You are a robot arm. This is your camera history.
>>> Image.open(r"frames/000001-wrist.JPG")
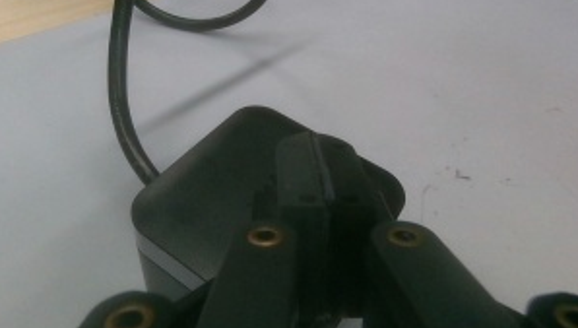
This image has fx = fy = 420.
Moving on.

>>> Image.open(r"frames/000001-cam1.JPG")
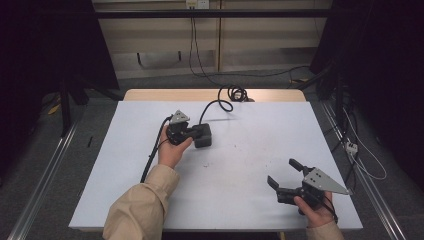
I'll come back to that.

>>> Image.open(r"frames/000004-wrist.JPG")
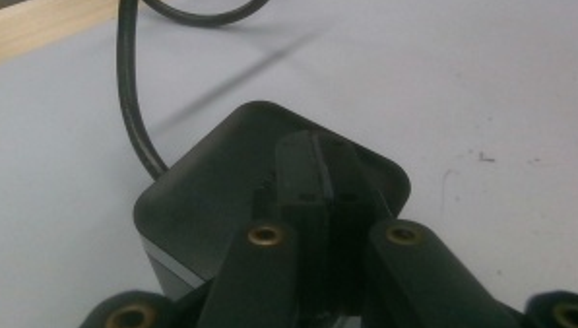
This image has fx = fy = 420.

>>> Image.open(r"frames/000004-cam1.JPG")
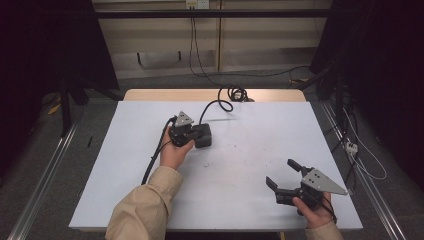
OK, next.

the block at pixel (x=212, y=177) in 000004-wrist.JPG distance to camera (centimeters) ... 12
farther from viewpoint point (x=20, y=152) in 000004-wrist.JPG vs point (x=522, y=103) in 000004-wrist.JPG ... point (x=522, y=103) in 000004-wrist.JPG
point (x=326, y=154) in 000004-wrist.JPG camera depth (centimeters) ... 10
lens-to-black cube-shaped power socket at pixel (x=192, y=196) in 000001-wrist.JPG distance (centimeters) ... 11
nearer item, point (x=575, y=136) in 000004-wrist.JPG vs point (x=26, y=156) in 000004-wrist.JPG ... point (x=26, y=156) in 000004-wrist.JPG
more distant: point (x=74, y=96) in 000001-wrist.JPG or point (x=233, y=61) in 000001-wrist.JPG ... point (x=233, y=61) in 000001-wrist.JPG
